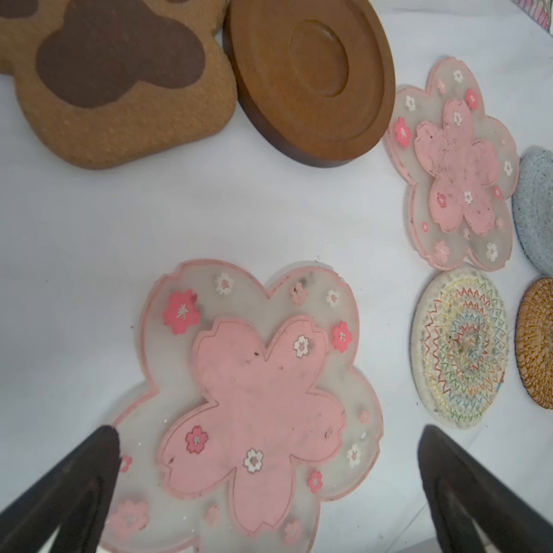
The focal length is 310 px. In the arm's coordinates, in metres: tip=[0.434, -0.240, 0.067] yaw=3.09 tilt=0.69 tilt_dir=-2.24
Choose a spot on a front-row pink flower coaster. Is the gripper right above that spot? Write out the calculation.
Front-row pink flower coaster: at (250, 431)
Where the gripper would land: (212, 395)
Error right in the image ~ 0.020 m
Error up in the image ~ -0.019 m
Image right, in the arm's axes = (cos(yaw), sin(yaw)) = (cos(3.09), sin(3.09)) = (-0.999, 0.052)
Image up, in the arm's axes = (-sin(yaw), cos(yaw)) = (-0.052, -0.999)
Move = error right * image right + error up * image up = 0.020 * (-0.999, 0.052) + (-0.019) * (-0.052, -0.999) = (-0.019, 0.020) m
New position = tip + move = (0.434, -0.240) + (-0.019, 0.020) = (0.415, -0.220) m
Distance to move = sqrt((-0.019)**2 + 0.020**2) = 0.028 m
Lined up (within 0.02 m)? 0.028 >= 0.02, so no
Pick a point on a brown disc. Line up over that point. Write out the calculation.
Brown disc: at (308, 50)
Where the gripper would land: (212, 395)
Error right in the image ~ 0.049 m
Error up in the image ~ 0.170 m
Image right, in the arm's axes = (cos(yaw), sin(yaw)) = (cos(3.09), sin(3.09)) = (-0.999, 0.052)
Image up, in the arm's axes = (-sin(yaw), cos(yaw)) = (-0.052, -0.999)
Move = error right * image right + error up * image up = 0.049 * (-0.999, 0.052) + 0.170 * (-0.052, -0.999) = (-0.058, -0.167) m
New position = tip + move = (0.434, -0.240) + (-0.058, -0.167) = (0.376, -0.407) m
Distance to move = sqrt((-0.058)**2 + (-0.167)**2) = 0.177 m
Already lined up (within 0.02 m)? 0.177 >= 0.02, so no
